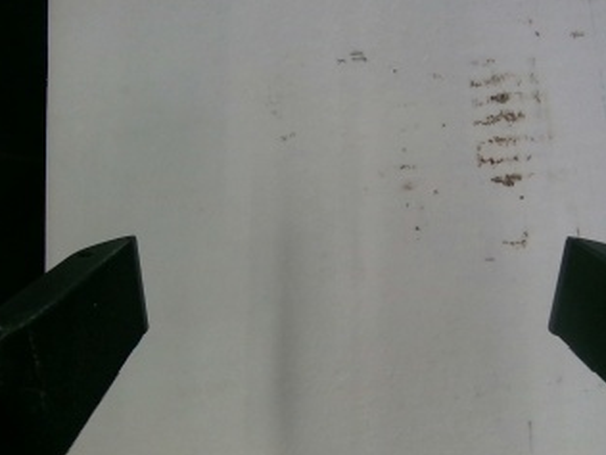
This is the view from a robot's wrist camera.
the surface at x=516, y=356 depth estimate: 211mm
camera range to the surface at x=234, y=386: 204mm
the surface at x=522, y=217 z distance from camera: 218mm
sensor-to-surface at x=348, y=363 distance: 207mm
